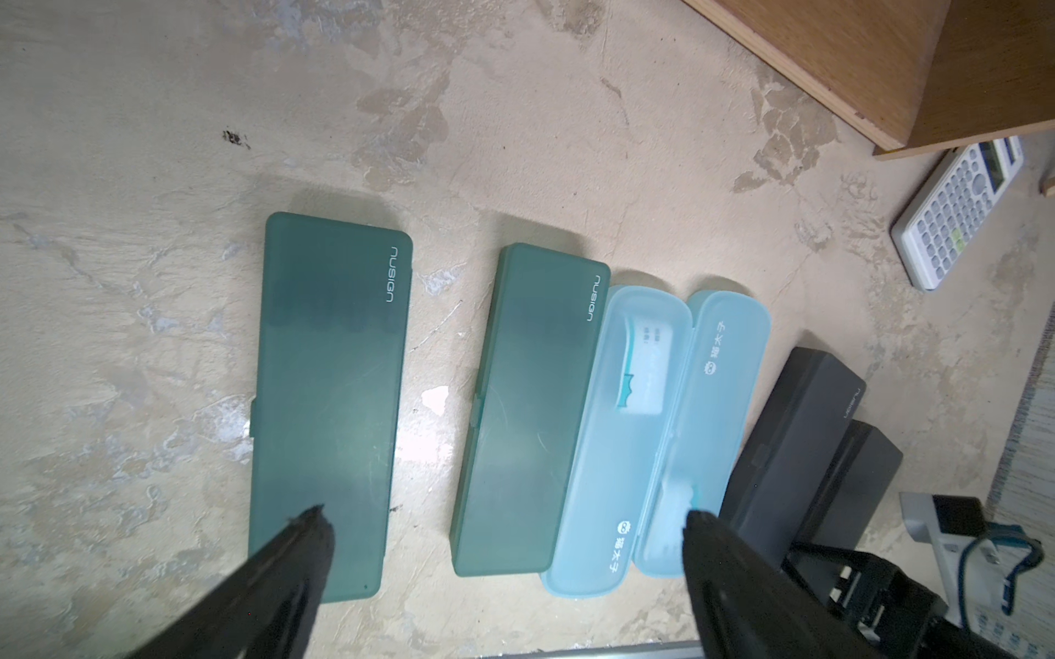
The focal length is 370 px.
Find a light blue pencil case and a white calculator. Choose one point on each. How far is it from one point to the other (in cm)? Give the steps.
Light blue pencil case: pixel (679, 355), depth ≈ 26.7 cm
White calculator: pixel (939, 223), depth ≈ 33.9 cm
Gap in the image plane ≈ 29.4 cm
Depth gap = 33.9 - 26.7 = 7.2 cm
Total distance = √(gap in the image plane² + depth gap²) = √(29.4² + 7.2²) = 30.3 cm
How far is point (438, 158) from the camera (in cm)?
21.5
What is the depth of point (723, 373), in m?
0.28
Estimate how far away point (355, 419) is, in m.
0.20
